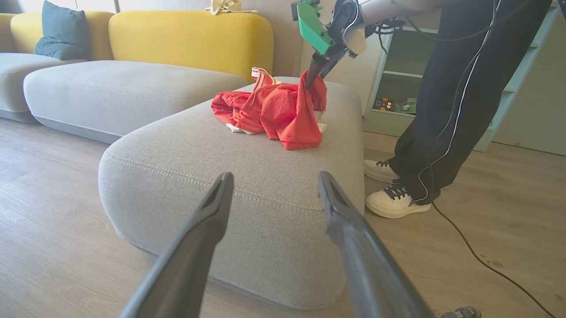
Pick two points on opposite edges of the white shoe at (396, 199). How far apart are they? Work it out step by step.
Actual span ≈ 12.6 cm
Opposite edges: (393, 184), (401, 216)
Span in the image = sqrt((401 - 393)^2 + (216 - 184)^2) = 33 px
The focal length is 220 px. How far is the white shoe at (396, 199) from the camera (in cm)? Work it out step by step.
Depth = focal length * actual span / span in the image = 220 * 12.6 / 33 = 84.0 cm
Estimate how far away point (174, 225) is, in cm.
41.6
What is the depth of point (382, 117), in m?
1.644
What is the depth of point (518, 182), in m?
1.150
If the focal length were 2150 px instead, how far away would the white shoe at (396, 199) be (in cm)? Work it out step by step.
Depth = focal length * actual span / span in the image = 2150 * 12.6 / 33 = 820.9 cm
